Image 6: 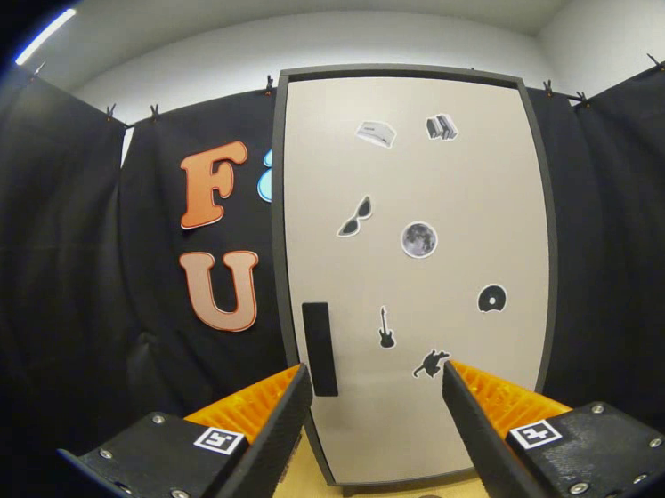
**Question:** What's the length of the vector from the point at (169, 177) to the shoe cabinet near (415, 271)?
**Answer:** Approximately 109.3 cm.

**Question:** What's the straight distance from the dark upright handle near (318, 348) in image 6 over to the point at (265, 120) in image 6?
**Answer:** About 98.8 cm.

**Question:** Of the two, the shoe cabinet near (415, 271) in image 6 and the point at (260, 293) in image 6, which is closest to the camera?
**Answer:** The shoe cabinet near (415, 271) in image 6.

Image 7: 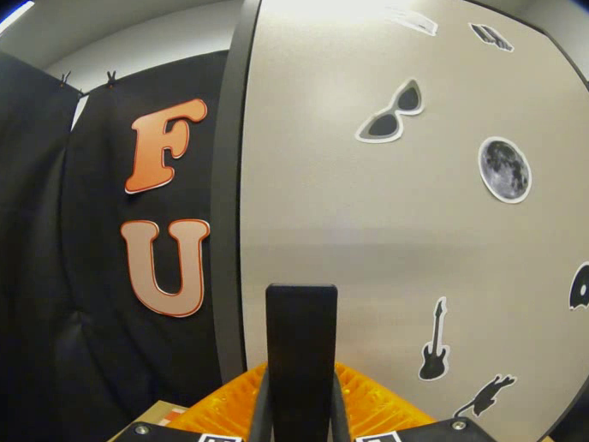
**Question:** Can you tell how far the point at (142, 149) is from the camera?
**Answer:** Depth: 80.8 cm.

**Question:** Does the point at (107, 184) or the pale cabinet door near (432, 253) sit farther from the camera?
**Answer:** The point at (107, 184) is farther.

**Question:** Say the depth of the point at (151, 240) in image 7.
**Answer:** 77.3 cm.

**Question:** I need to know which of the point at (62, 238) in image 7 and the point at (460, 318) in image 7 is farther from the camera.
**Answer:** It's the point at (62, 238) in image 7.

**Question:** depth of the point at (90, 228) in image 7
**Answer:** Its depth is about 80.2 cm.

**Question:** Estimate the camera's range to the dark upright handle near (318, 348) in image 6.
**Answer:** About 33.3 cm.

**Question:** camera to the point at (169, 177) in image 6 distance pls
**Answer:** Roughly 101.9 cm.

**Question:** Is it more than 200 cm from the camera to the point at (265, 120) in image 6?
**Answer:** No.

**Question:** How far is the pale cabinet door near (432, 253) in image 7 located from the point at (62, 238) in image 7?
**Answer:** Just about 113.1 cm.

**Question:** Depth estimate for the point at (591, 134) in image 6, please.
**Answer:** Its depth is about 78.0 cm.

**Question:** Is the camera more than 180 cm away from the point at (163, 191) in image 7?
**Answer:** No.

